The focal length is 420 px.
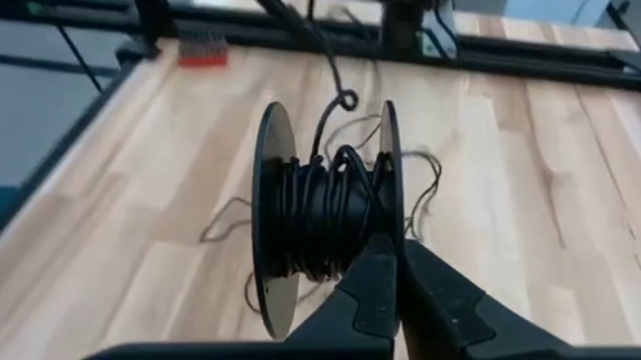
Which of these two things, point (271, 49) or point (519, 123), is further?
point (271, 49)

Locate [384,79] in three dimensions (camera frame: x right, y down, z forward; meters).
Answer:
(0.091, -0.141, 0.580)

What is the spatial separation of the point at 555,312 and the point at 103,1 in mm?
744

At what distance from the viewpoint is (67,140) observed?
0.50 m

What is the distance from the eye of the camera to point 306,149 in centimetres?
49.0

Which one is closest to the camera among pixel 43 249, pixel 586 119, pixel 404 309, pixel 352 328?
pixel 352 328

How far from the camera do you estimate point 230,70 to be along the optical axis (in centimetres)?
59.0

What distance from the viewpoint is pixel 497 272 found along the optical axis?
0.38 metres

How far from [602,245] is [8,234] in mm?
578

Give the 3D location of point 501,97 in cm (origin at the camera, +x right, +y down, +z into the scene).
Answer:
(24.9, -11.4, 55.4)

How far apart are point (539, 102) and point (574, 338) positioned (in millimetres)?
333

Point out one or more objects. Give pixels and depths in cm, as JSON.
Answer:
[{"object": "small black flanged spool", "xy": [324, 207], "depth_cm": 12.2}]

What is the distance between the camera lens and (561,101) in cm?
55.0

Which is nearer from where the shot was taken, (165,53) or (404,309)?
(404,309)

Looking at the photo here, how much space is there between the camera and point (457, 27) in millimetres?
671

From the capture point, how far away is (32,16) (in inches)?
26.06

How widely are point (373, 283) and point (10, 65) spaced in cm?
225.7

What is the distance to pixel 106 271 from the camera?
387mm
